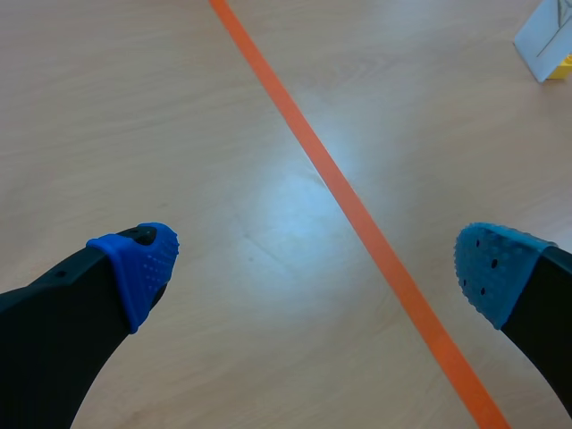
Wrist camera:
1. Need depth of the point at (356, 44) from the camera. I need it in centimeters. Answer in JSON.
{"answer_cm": 40.0}
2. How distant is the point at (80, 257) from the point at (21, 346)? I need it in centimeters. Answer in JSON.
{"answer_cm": 2.3}
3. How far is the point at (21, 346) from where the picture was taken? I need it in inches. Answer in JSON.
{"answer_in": 2.4}
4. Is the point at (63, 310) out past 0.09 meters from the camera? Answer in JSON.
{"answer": false}
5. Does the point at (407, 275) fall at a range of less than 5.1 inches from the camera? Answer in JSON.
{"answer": false}
